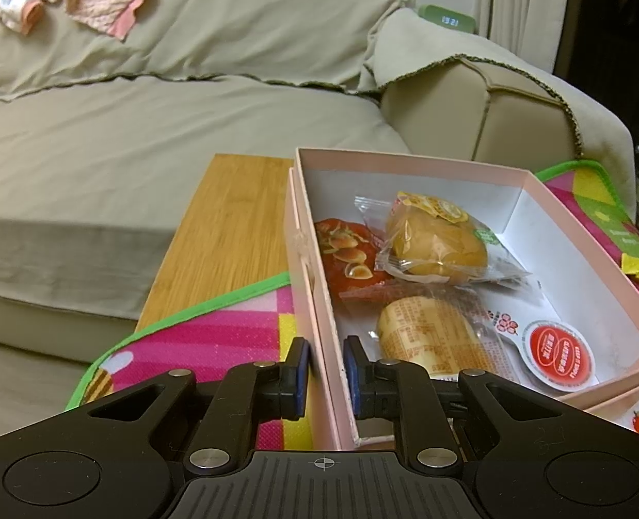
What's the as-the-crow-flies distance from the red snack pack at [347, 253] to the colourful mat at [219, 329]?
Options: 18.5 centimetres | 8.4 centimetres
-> 8.4 centimetres
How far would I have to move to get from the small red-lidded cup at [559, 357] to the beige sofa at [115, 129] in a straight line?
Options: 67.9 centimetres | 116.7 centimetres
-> 67.9 centimetres
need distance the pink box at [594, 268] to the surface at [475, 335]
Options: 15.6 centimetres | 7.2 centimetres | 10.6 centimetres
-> 10.6 centimetres
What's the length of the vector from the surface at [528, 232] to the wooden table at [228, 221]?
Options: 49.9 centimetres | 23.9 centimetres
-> 23.9 centimetres
